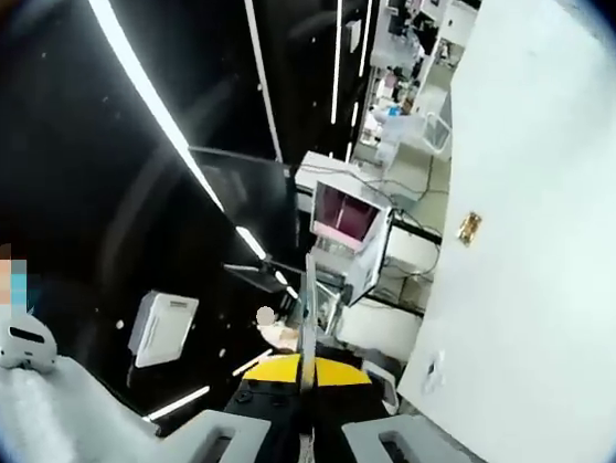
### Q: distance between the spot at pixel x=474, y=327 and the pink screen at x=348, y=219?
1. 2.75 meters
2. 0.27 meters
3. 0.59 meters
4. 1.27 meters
3

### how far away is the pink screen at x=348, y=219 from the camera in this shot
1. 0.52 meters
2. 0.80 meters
2

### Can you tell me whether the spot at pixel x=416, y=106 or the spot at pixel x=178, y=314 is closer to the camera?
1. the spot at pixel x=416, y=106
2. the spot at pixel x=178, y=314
1

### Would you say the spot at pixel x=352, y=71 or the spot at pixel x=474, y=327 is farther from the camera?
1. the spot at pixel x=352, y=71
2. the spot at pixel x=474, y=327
1

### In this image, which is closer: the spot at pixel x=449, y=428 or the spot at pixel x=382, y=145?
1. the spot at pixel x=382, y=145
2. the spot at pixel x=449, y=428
2

